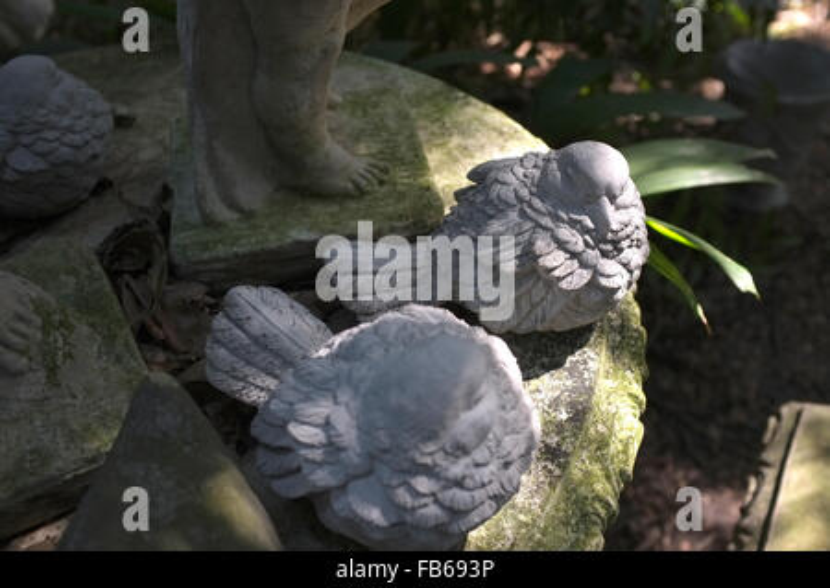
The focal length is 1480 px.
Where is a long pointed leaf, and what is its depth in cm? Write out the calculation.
Pixel: (711, 251)
Edge pixels: (648, 216), (758, 294)
Size in the image = sqrt((758 - 648)^2 + (294 - 216)^2) = 135 px
True size ≈ 7.8 cm
Distance from the camera = focal length * true size / size in the image = 1480 * 7.8 / 135 = 85.5 cm
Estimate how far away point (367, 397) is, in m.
0.674
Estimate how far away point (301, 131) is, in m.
0.803
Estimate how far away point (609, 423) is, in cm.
76.6
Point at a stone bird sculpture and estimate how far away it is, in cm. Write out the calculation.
Pixel: (380, 417)
Edge pixels: (211, 347), (521, 476)
Size in the image = sqrt((521 - 211)^2 + (476 - 347)^2) = 336 px
True size ≈ 15.3 cm
Distance from the camera = focal length * true size / size in the image = 1480 * 15.3 / 336 = 67.4 cm
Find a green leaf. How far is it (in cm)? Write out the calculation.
Pixel: (631, 105)
Edge pixels: (541, 122), (742, 111)
Size in the image = sqrt((742 - 541)^2 + (122 - 111)^2) = 201 px
True size ≈ 14.1 cm
Distance from the camera = focal length * true size / size in the image = 1480 * 14.1 / 201 = 103.8 cm
